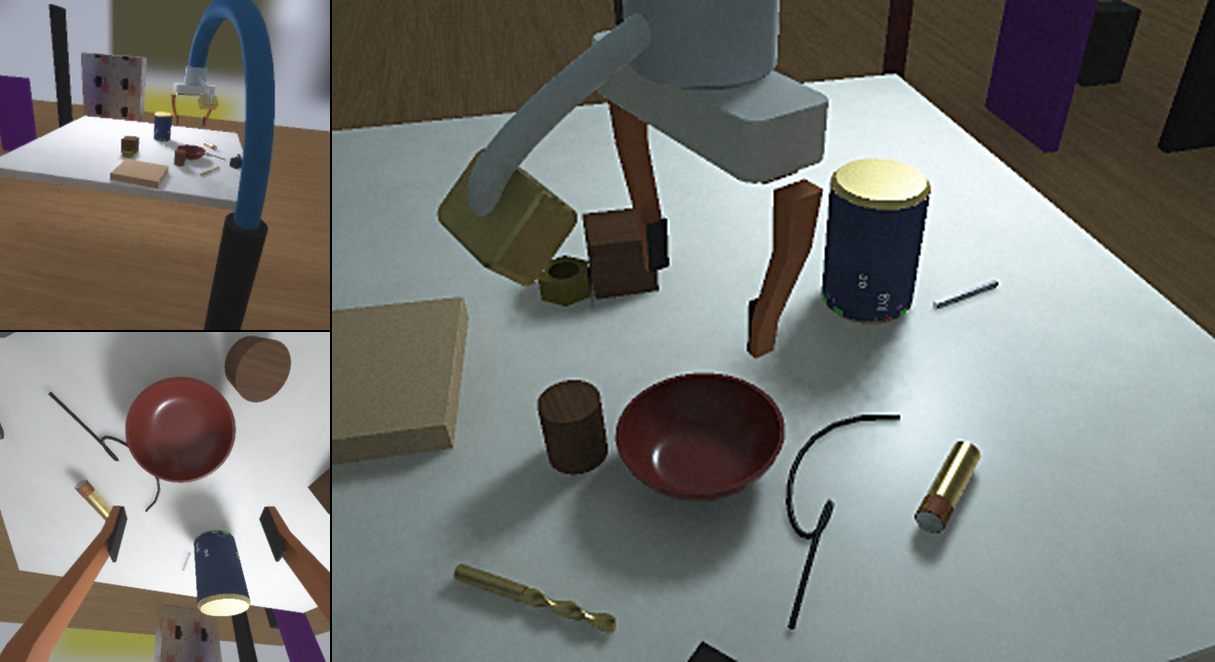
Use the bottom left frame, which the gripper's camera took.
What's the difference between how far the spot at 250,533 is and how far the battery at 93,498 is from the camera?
Around 5.7 cm deeper.
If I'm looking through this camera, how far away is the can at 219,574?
25.8 cm from the camera.
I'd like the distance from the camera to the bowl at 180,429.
Somewhere near 20.4 cm.
